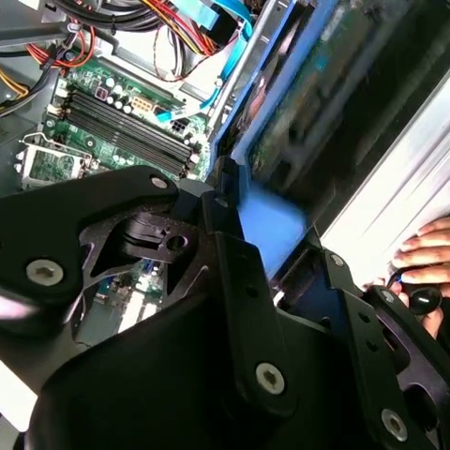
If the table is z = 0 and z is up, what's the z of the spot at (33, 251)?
It's 33.6 centimetres up.

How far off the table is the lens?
It's 39.2 centimetres up.

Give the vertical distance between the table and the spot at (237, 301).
Its height is 33.3 centimetres.

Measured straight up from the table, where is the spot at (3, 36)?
It's 12.3 centimetres up.

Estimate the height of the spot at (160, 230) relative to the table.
Its height is 30.4 centimetres.

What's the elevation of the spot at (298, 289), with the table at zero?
It's 29.4 centimetres up.

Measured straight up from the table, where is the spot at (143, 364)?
Its height is 34.9 centimetres.

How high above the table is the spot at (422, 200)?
Its height is 0.0 centimetres.

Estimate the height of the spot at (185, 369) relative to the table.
It's 34.7 centimetres up.

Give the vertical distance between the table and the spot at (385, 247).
It's 0.0 centimetres up.

